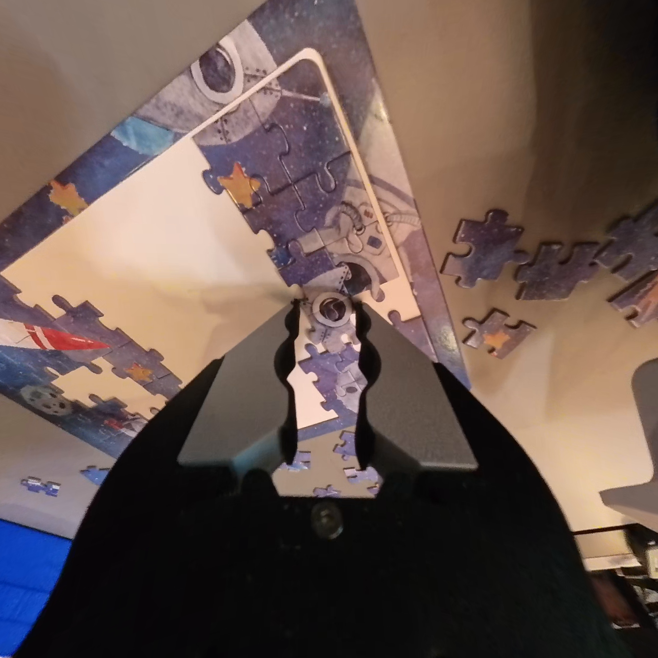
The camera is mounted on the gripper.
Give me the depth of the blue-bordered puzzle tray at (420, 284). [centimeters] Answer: 14.8 centimeters
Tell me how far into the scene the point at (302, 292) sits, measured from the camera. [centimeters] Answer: 15.1 centimeters
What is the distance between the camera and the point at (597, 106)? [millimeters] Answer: 104 millimeters
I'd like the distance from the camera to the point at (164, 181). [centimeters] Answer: 12.0 centimeters
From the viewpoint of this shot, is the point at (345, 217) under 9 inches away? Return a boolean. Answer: true
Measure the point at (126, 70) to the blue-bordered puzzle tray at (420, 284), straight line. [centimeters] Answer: 14.8 centimeters
